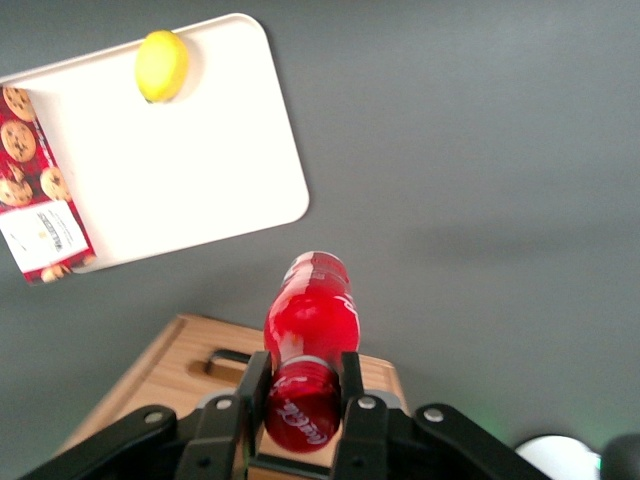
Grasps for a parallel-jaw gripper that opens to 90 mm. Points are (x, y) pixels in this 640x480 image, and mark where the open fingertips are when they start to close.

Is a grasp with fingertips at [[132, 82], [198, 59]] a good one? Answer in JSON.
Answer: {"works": true}

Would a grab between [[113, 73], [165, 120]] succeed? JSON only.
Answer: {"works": false, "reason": "slips"}

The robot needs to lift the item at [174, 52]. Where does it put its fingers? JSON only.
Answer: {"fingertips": [[130, 69], [200, 66]]}

